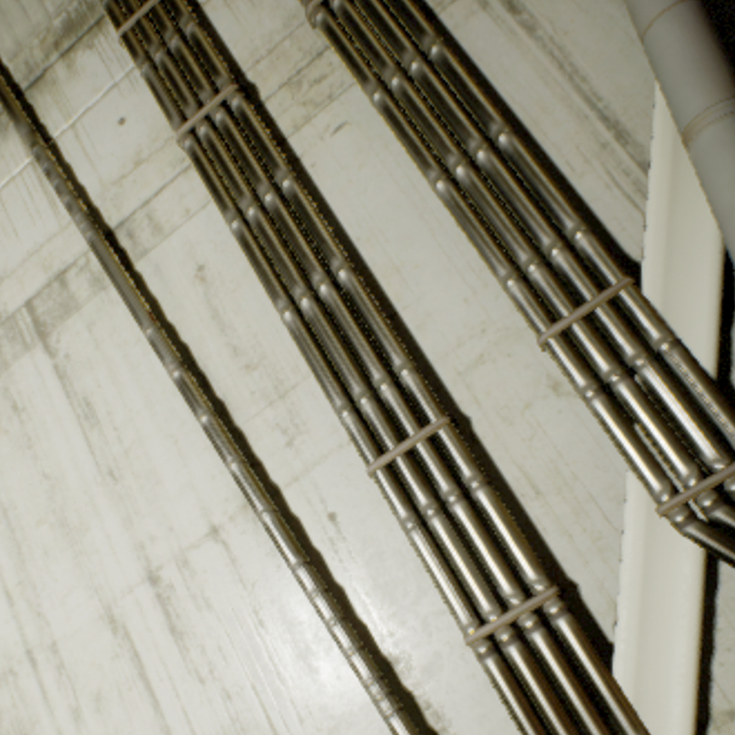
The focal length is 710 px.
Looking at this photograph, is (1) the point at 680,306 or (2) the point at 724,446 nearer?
(2) the point at 724,446

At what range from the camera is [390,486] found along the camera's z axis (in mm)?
3082

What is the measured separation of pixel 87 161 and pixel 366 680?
3391 millimetres

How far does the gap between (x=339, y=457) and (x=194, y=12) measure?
279cm

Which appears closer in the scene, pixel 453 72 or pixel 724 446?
pixel 724 446

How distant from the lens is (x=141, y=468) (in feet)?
12.1

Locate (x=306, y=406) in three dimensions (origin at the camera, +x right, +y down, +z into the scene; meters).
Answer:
(-0.30, 0.21, 3.49)

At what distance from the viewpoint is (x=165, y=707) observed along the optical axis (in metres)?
3.26

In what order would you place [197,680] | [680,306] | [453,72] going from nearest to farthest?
[680,306] → [197,680] → [453,72]

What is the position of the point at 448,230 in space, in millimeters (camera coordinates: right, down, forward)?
(371, -607, 3516)

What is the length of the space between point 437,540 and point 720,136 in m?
1.84

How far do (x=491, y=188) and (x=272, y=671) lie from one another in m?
2.47

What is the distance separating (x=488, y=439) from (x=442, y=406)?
254mm

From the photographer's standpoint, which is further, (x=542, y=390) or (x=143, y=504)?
(x=143, y=504)

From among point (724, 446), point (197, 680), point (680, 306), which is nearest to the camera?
point (724, 446)

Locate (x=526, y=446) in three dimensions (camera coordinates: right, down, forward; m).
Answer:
(0.68, 0.36, 3.10)

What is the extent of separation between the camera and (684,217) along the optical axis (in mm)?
3082

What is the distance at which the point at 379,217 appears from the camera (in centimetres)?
366

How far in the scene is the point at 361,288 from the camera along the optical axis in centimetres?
342

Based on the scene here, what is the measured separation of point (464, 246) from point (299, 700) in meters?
2.24

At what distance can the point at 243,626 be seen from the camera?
10.7ft

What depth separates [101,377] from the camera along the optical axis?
3944 millimetres

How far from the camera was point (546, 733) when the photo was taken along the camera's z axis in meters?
2.62
